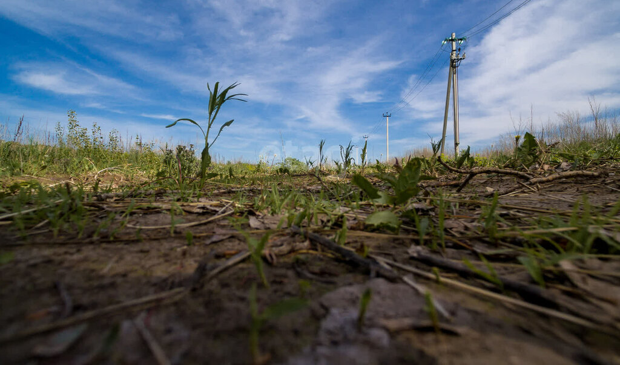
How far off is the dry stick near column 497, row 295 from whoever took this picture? 27.9 centimeters
